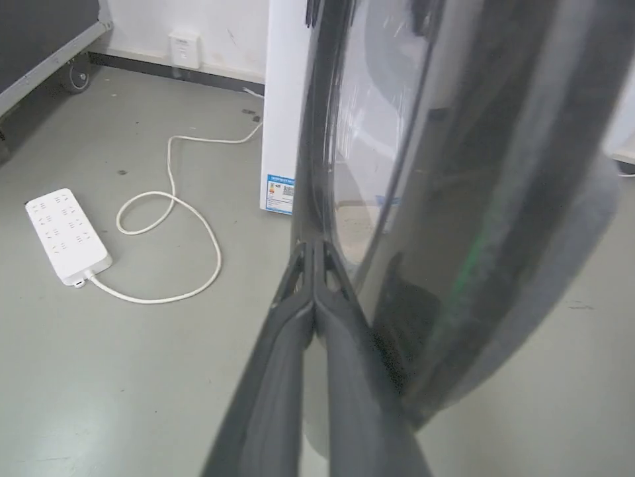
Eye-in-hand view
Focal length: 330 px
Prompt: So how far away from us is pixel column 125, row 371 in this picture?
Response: Approximately 0.544 metres

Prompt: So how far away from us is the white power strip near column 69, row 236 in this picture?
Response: Approximately 0.647 metres

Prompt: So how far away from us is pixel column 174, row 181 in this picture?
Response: Approximately 0.820 metres

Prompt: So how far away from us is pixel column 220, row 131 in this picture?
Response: Approximately 0.973 metres

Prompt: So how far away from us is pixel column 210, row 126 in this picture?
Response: Approximately 0.983 metres

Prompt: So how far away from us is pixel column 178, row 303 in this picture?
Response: Approximately 0.628 metres

